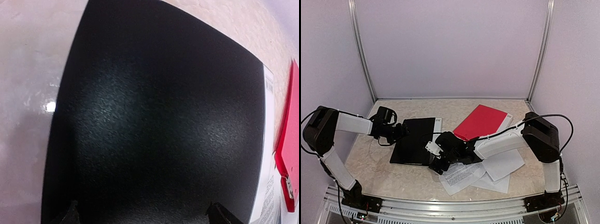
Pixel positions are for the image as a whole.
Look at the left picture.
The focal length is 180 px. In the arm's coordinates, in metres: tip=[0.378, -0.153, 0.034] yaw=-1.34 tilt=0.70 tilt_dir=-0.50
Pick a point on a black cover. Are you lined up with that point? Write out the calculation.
Black cover: pixel (156, 114)
Where the gripper would land if lowered straight down: (126, 202)
Offset right in the image ≈ 0.024 m
Offset up in the image ≈ 0.059 m
Image right, in the arm's axes = (cos(yaw), sin(yaw)) = (cos(-1.34), sin(-1.34)) = (0.229, -0.973)
Image up, in the arm's axes = (-sin(yaw), cos(yaw)) = (0.973, 0.229)
Move = offset right * image right + offset up * image up = 0.024 * (0.229, -0.973) + 0.059 * (0.973, 0.229) = (0.063, -0.010) m
Goal = tip + move = (0.378, -0.153) + (0.063, -0.010) = (0.441, -0.163) m
Distance to move = sqrt(0.063^2 + (-0.010)^2) = 0.064 m
Lined up (within 0.02 m)? 0.064 >= 0.02, so no
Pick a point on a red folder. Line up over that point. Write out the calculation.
Red folder: pixel (294, 155)
Where the gripper would land if lowered straight down: (126, 202)
Offset right in the image ≈ 0.336 m
Offset up in the image ≈ -0.007 m (measured in the arm's xy plane; from this camera angle, the point appears above the landing spot)
Image right, in the arm's axes = (cos(yaw), sin(yaw)) = (cos(-1.34), sin(-1.34)) = (0.229, -0.973)
Image up, in the arm's axes = (-sin(yaw), cos(yaw)) = (0.973, 0.229)
Move = offset right * image right + offset up * image up = 0.336 * (0.229, -0.973) + (-0.007) * (0.973, 0.229) = (0.070, -0.329) m
Goal = tip + move = (0.378, -0.153) + (0.070, -0.329) = (0.448, -0.482) m
Distance to move = sqrt(0.070^2 + (-0.329)^2) = 0.336 m
Already lined up (within 0.02 m)? 0.336 >= 0.02, so no
